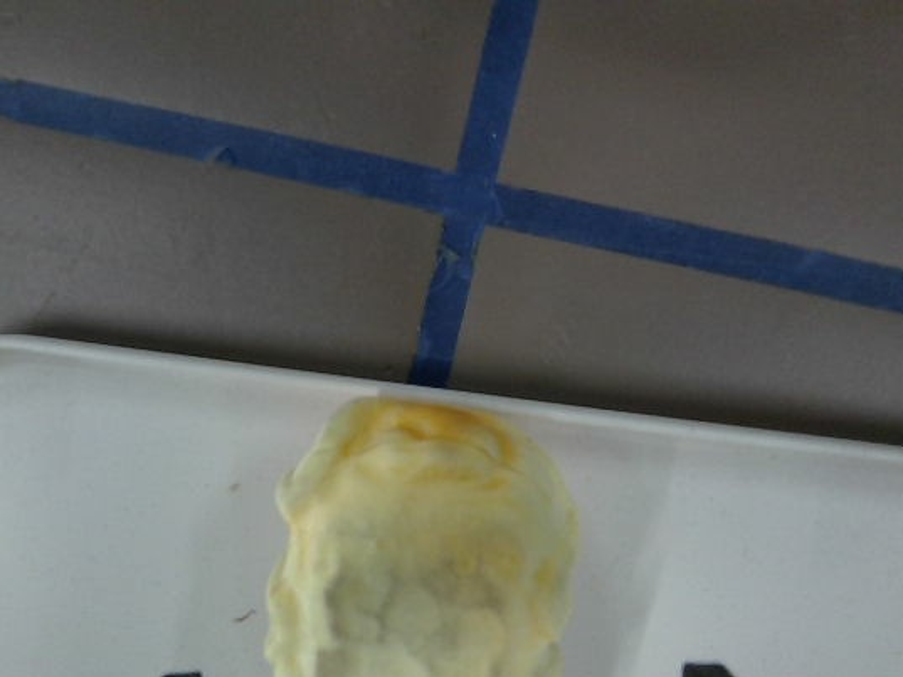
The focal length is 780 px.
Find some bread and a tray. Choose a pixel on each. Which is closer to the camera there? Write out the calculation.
Bread: pixel (419, 583), depth: about 16.5 cm
Tray: pixel (91, 528), depth: about 21.7 cm
Compare the depths: 16.5 < 21.7
Closer to the camera: bread
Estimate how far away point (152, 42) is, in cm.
18.3
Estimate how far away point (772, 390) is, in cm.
19.2
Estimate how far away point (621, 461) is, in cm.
19.8
